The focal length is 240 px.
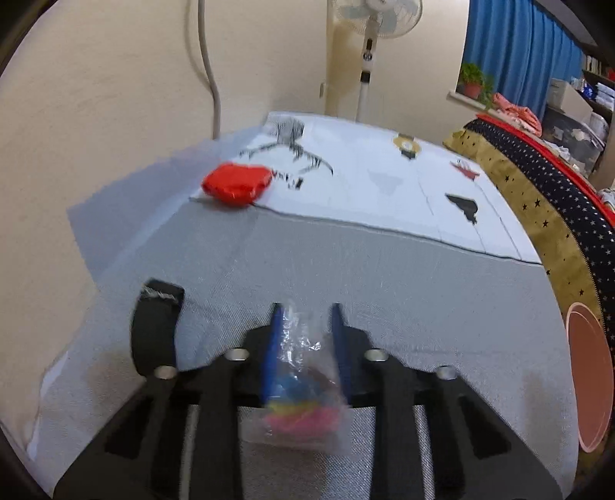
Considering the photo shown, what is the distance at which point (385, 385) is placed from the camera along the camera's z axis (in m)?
0.061

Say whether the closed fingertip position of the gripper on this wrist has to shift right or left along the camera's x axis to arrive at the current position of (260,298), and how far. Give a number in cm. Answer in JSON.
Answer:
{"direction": "left", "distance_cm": 3.4}

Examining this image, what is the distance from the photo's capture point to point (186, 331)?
13.7cm

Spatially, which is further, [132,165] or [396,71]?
[396,71]

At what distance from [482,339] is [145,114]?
13.74 inches

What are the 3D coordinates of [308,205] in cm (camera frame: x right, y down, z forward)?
(0.1, -4.8, 24.7)

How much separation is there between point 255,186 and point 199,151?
10.6 centimetres

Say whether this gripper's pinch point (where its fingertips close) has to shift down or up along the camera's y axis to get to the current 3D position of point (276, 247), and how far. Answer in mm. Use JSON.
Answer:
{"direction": "up", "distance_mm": 38}

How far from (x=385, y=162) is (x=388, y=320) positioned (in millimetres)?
280

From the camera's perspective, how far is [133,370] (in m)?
0.108

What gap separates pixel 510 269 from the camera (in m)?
0.201

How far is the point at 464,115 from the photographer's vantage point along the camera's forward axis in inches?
42.68

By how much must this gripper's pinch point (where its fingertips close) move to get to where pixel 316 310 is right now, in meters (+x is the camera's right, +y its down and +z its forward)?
(0.006, 0.006, 0.030)

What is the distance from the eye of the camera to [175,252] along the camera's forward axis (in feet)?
0.602

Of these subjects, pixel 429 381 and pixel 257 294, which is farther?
pixel 257 294

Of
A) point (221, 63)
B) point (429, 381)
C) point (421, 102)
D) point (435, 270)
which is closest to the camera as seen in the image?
point (429, 381)

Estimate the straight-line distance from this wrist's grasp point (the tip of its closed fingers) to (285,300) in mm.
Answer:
37

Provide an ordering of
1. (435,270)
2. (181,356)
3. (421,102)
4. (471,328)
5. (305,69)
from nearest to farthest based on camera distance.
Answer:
(181,356), (471,328), (435,270), (305,69), (421,102)

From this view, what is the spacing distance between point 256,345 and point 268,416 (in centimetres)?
5.5

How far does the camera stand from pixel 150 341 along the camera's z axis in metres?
0.104

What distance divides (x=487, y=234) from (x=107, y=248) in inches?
16.22

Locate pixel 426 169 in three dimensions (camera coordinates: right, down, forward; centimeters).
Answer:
(20.3, -14.1, 35.3)

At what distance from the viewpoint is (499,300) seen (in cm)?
17.1

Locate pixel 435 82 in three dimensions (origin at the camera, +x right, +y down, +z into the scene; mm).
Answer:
(763, -1006, 996)

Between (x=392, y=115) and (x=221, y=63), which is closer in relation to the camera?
(x=221, y=63)

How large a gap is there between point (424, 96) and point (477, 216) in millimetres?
1292

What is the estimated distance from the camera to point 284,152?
34.3 centimetres
